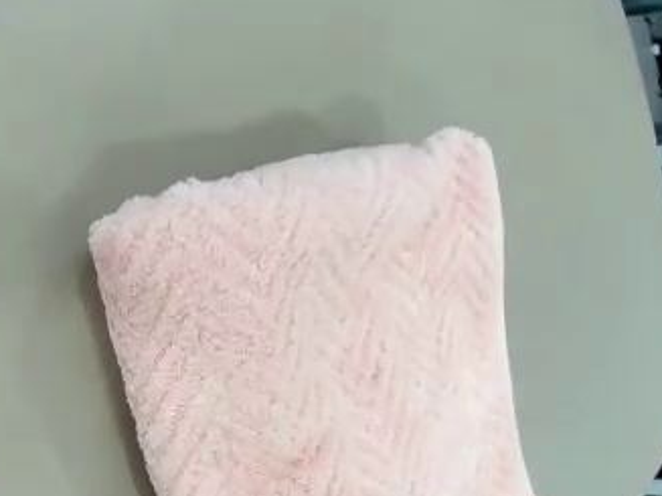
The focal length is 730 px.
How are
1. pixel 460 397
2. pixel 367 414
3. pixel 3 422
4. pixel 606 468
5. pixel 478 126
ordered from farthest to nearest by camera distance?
pixel 606 468
pixel 478 126
pixel 460 397
pixel 367 414
pixel 3 422

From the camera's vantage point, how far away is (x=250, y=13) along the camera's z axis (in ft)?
1.071

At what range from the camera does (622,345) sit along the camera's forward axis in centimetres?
62.6

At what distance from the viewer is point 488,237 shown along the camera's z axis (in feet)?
1.090

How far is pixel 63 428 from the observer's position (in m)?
0.235

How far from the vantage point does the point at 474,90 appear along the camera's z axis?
468 mm

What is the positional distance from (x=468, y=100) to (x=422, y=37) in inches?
2.17

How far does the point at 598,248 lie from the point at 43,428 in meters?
0.497

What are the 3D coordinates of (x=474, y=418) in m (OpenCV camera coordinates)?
(0.066, 0.076, 0.324)

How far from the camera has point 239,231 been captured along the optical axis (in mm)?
237

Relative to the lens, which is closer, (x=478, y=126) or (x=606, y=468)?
(x=478, y=126)

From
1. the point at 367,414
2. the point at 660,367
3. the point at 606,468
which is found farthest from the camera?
the point at 660,367

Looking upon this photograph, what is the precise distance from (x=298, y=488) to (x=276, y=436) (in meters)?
0.021

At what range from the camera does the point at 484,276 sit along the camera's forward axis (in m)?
0.333

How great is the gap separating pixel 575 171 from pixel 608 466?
25.1 centimetres

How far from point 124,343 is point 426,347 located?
0.130m

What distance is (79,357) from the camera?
24.5 cm

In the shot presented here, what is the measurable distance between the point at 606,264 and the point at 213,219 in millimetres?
470

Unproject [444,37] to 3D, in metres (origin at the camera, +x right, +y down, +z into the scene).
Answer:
(0.072, -0.133, 0.448)

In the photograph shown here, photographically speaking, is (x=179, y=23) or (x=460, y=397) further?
(x=460, y=397)

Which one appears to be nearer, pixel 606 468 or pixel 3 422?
pixel 3 422

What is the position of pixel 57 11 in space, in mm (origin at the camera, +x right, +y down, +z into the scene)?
(-100, -90, 252)

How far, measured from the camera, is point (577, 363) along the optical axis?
54.6 centimetres
